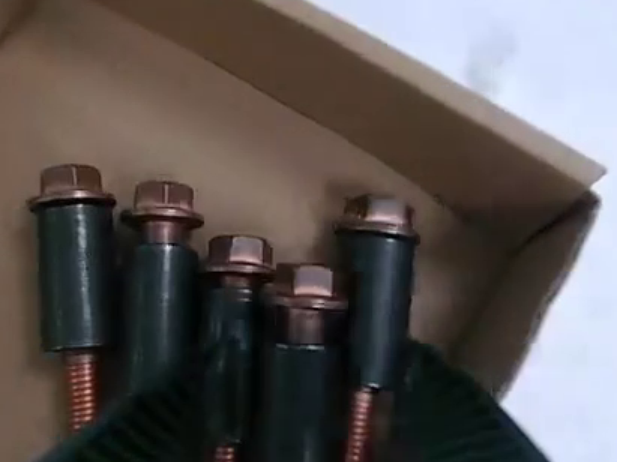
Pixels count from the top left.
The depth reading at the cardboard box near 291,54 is 0.146 meters.
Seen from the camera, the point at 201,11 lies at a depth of 0.150 meters.
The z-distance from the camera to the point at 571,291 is 0.163 meters.
